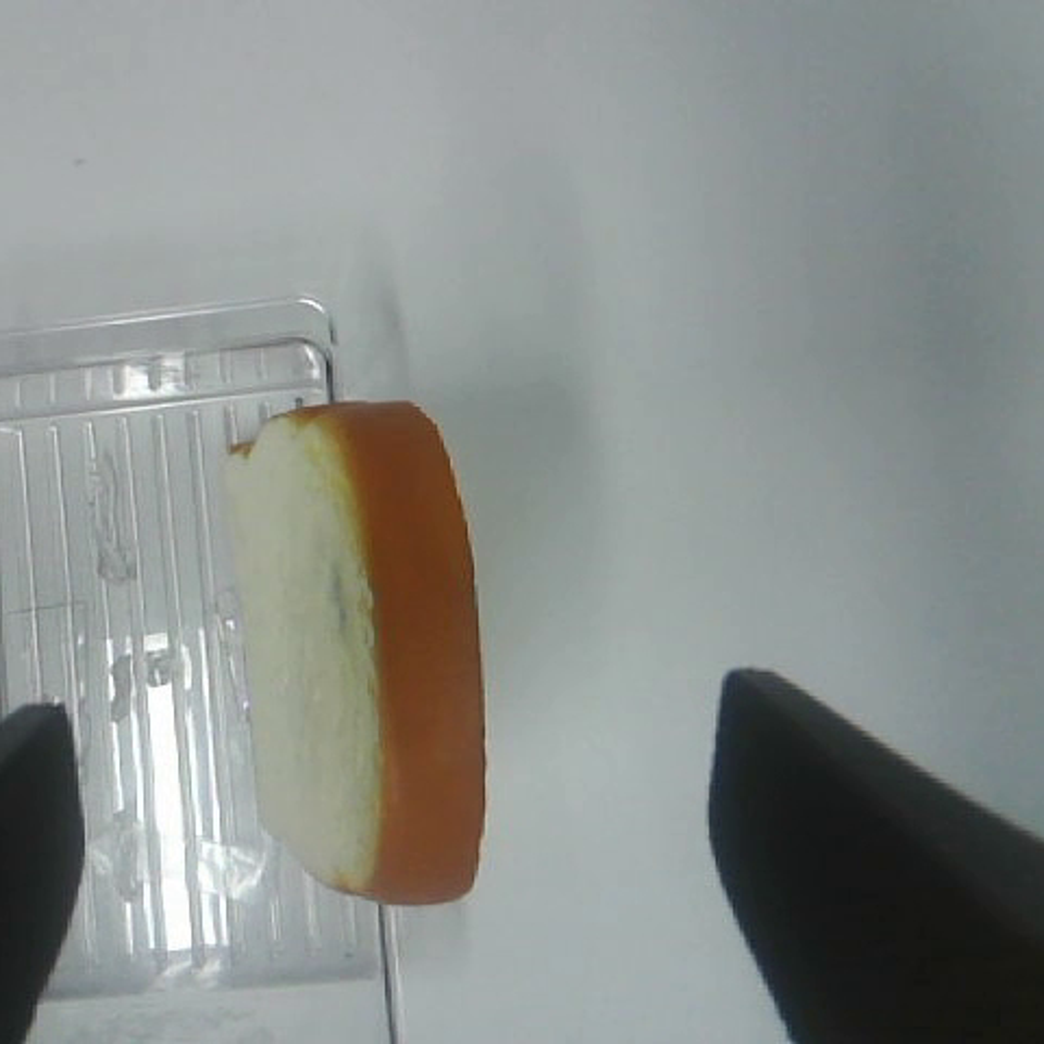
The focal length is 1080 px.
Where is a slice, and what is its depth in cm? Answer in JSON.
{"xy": [353, 549], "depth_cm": 19.6}
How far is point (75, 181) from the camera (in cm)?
33.3
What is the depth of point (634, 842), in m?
0.306
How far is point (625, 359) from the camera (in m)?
0.313
